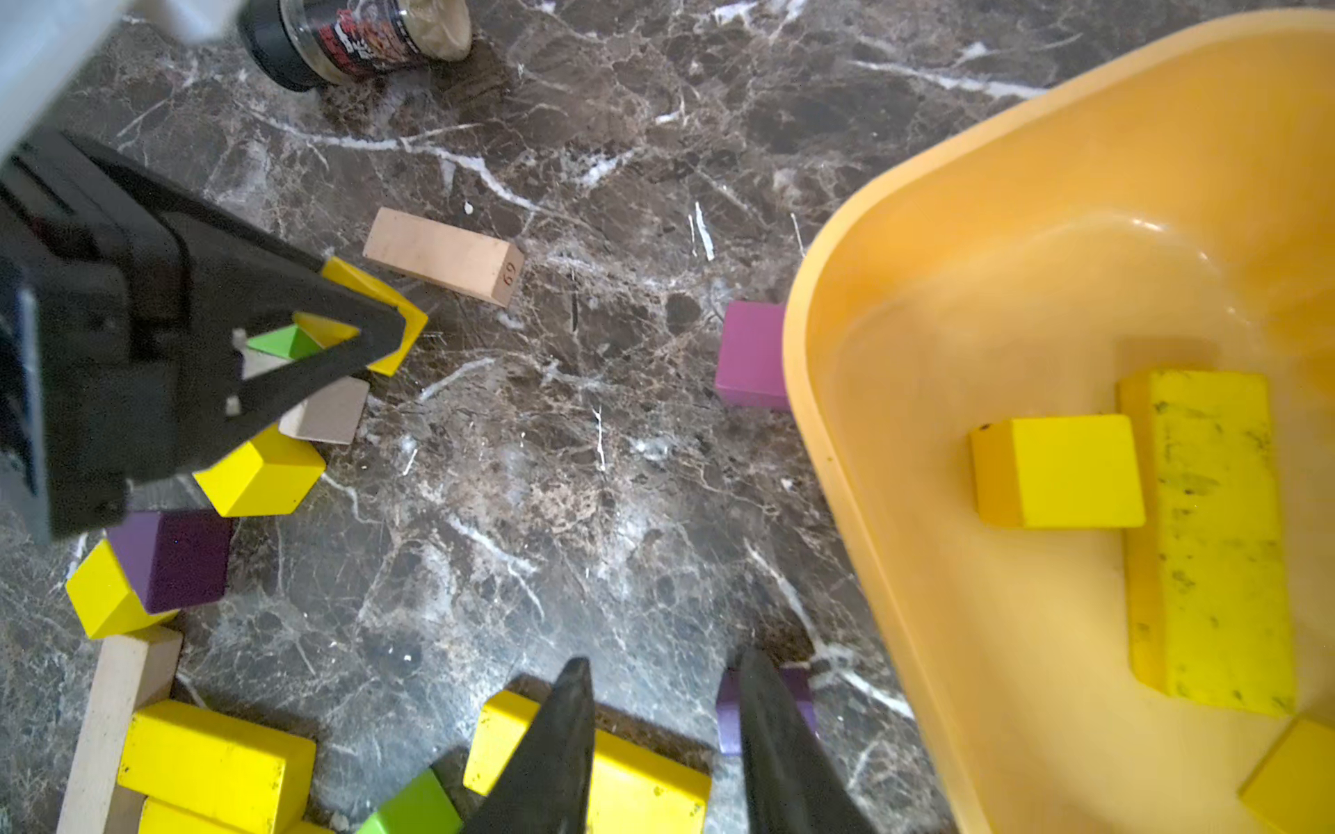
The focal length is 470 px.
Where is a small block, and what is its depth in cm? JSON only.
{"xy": [475, 265], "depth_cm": 20.9}
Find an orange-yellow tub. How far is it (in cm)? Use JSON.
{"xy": [1110, 235], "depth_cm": 16.4}
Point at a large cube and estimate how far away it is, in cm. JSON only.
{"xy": [261, 481], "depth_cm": 20.4}
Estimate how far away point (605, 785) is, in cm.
16.6
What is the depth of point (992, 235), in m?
0.166
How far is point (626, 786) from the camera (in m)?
0.165
